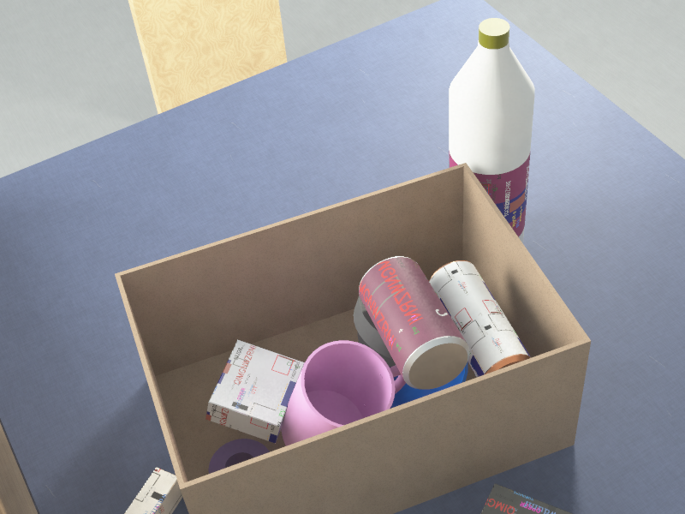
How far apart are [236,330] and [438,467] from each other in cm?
28.6

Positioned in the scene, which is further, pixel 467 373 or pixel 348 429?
pixel 467 373

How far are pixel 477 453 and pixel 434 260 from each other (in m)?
0.265

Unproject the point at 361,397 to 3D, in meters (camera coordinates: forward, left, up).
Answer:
(1.038, -0.019, -0.140)

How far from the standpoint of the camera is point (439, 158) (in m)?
1.353

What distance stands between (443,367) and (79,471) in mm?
404

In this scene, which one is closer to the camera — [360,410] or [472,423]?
[472,423]

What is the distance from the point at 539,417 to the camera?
0.985 m

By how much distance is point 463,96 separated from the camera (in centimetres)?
105.1

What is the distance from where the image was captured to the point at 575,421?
3.336 ft

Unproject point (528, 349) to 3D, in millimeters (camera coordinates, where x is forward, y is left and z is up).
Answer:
(1075, -193, -95)

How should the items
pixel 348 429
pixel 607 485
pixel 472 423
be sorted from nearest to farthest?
pixel 348 429 → pixel 472 423 → pixel 607 485

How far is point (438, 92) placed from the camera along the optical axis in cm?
144.4

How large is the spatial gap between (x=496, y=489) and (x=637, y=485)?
0.168 meters

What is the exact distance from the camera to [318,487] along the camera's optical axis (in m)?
0.928

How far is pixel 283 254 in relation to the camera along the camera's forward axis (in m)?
1.084

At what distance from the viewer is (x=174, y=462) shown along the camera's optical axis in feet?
2.857
